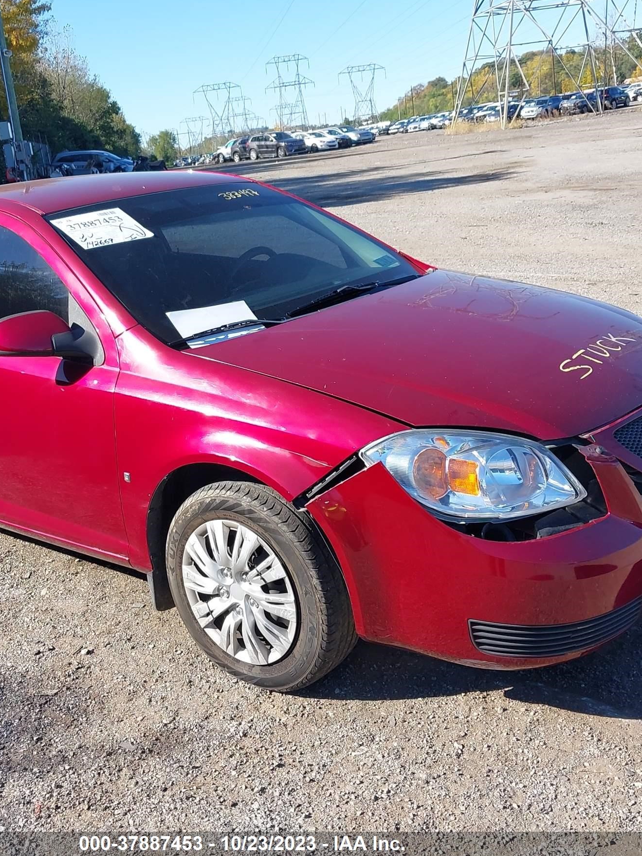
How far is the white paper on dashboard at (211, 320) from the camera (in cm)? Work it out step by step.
Endpoints: (173, 325), (253, 312)
Physical size ≈ 30.9 cm
Size in the image = √((253 - 173)² + (325 - 312)²) = 81 px
Focal length ≈ 940 px
Depth = focal length × physical size / size in the image = 940 × 30.9 / 81 = 358.6 cm
